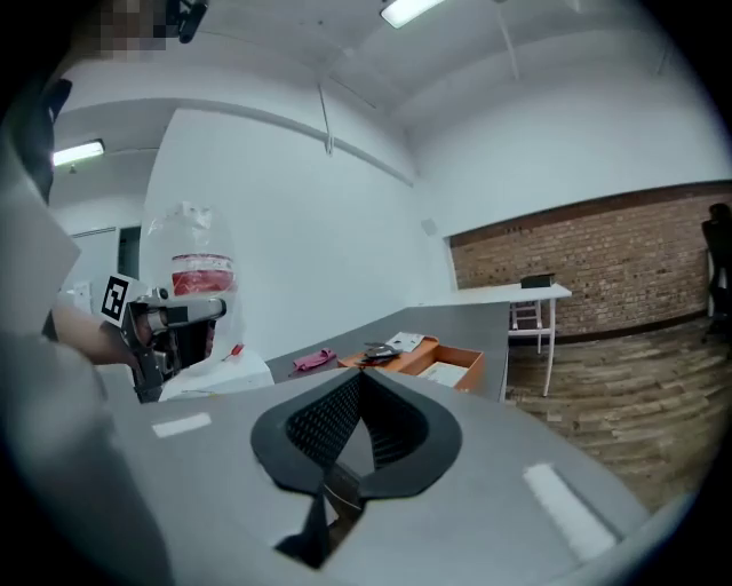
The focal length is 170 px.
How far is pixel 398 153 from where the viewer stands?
1.63m

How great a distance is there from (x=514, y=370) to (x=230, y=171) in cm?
239.1

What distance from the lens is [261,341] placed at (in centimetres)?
67.9

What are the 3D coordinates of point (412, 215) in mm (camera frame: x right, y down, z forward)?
(485, -733, 1685)

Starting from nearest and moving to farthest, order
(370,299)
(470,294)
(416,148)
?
1. (370,299)
2. (470,294)
3. (416,148)

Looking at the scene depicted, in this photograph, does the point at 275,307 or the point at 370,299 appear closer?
the point at 275,307

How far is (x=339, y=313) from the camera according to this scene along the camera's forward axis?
96.5 centimetres

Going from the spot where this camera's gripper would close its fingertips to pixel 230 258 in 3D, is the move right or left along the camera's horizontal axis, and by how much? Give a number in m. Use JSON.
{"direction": "left", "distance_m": 0.378}

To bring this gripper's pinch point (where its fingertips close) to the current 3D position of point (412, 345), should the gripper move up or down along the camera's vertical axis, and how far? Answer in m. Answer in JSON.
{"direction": "down", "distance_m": 0.099}

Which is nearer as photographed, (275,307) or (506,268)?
(275,307)

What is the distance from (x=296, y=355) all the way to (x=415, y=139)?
2.64 metres

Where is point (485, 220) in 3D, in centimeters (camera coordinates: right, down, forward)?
(121.1, -66.9, 148.0)

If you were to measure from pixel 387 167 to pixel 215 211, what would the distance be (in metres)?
1.54

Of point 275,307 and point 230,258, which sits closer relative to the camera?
point 230,258

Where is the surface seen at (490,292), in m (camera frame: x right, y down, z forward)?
(1.036, 0.048, 1.257)

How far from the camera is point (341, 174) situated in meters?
1.09

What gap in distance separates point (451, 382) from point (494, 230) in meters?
1.86

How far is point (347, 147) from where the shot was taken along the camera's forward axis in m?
1.12

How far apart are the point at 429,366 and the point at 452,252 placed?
71.82 inches

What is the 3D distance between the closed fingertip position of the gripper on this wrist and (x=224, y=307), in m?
0.21

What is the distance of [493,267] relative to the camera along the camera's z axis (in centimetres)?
158.6

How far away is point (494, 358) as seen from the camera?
0.37 metres

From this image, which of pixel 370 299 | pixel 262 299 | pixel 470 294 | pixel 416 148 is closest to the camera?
pixel 262 299

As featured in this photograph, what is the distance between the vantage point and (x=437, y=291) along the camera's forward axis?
182.6 centimetres

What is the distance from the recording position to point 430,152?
170.9 cm

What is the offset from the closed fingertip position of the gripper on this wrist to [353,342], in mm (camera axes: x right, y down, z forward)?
(-46, 207, 672)

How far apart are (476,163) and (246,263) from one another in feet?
7.16
